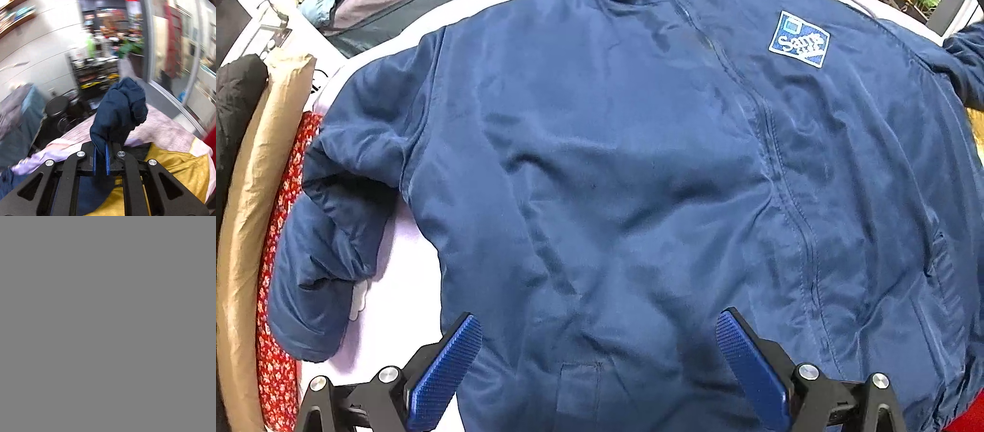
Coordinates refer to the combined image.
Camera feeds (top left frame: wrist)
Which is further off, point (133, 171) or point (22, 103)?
Point (22, 103).

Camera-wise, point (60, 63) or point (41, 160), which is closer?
Point (41, 160).

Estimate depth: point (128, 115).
10.4 cm.

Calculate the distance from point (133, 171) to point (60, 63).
134.8 cm.

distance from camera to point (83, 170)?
6.1 cm.

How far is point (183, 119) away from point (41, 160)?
168.2 cm.

